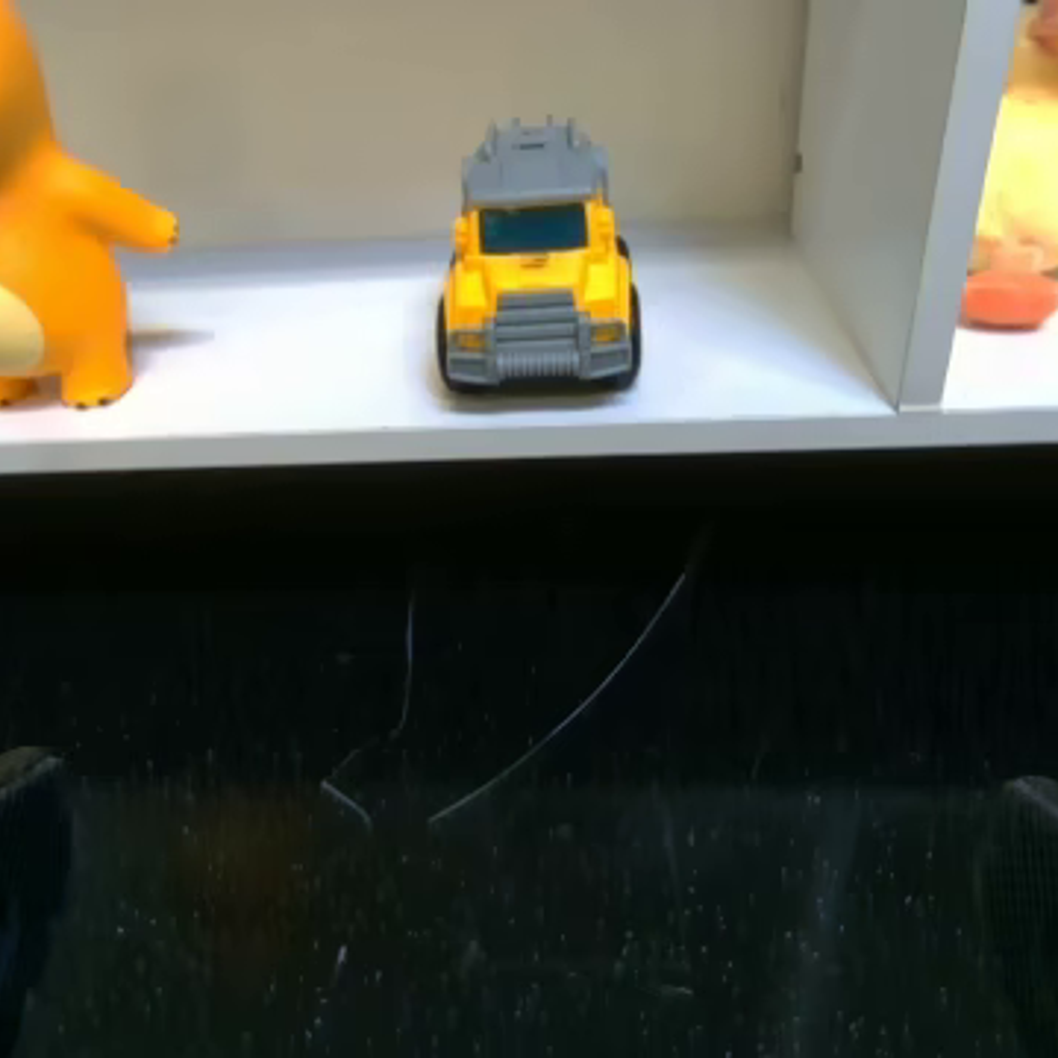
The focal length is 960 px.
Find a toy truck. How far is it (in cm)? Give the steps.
Location: (539, 310)
Edges: (454, 257), (627, 257)
Size in the image = 627 − 454 = 173 px
True size ≈ 5.2 cm
Depth = focal length × true size ÷ size in the image = 960 × 5.2 ÷ 173 = 28.9 cm
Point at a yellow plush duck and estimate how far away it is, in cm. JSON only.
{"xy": [1056, 171], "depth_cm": 31.9}
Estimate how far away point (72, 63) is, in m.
0.435
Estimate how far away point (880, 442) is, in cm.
29.0
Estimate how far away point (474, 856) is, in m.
0.273
